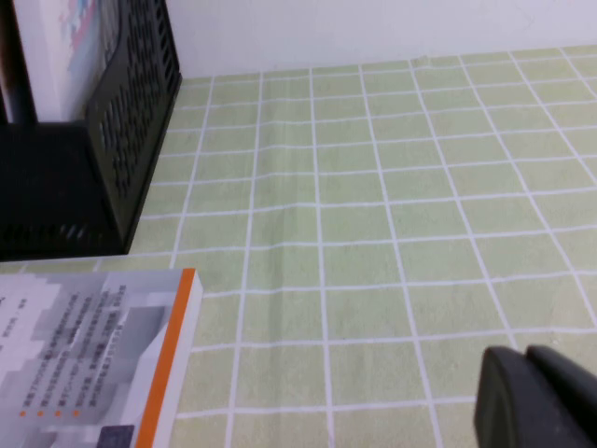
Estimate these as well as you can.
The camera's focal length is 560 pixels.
**Question:** How far off is pixel <436, 300> from whoever took this picture?
(a) 539 millimeters
(b) 313 millimeters
(c) 929 millimeters
**Answer:** b

**Question:** Seen from the camera, which is farther off, pixel <482, 107> or pixel <247, 218>?
(a) pixel <482, 107>
(b) pixel <247, 218>
**Answer:** a

**Question:** Which has the larger distance to the camera, pixel <267, 146> or pixel <68, 288>?
(a) pixel <267, 146>
(b) pixel <68, 288>
**Answer:** a

**Question:** Looking at this photo, is pixel <541, 386> or pixel <289, 282> farther from where the picture was taken?
(a) pixel <541, 386>
(b) pixel <289, 282>
**Answer:** b

